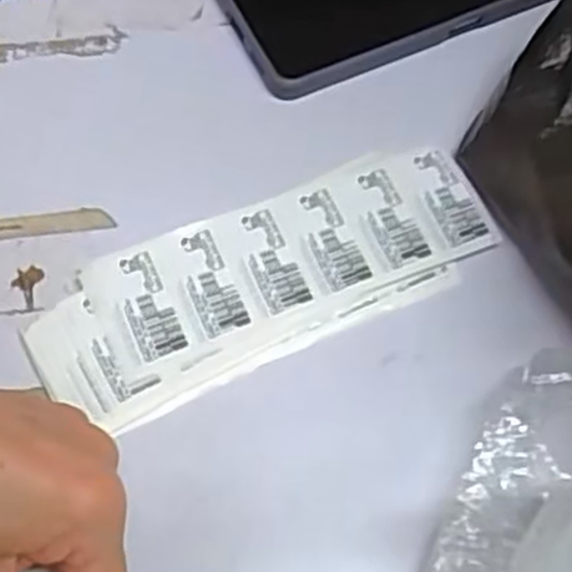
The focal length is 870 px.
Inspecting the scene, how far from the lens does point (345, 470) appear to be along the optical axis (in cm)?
31.6

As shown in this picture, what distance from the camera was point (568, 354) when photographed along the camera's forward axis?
0.327 metres

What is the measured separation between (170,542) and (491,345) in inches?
5.63

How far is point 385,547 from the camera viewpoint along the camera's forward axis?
0.307 meters

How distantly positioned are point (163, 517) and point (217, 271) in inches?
3.74

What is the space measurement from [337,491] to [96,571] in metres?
0.102

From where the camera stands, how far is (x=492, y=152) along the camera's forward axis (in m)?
0.350

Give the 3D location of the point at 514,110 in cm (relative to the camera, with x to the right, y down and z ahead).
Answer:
(8.6, -6.7, 34.7)

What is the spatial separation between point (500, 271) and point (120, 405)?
0.517ft

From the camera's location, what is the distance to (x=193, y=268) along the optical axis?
33.2cm

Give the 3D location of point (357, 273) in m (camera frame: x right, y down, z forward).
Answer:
(0.026, -0.004, 0.338)

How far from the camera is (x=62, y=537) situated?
229 millimetres

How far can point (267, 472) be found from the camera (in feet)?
1.016

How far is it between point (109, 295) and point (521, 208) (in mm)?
161

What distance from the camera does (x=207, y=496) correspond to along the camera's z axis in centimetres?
30.3

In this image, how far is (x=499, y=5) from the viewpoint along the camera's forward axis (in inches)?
15.63

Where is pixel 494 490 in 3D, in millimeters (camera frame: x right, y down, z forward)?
(70, 70, 301)
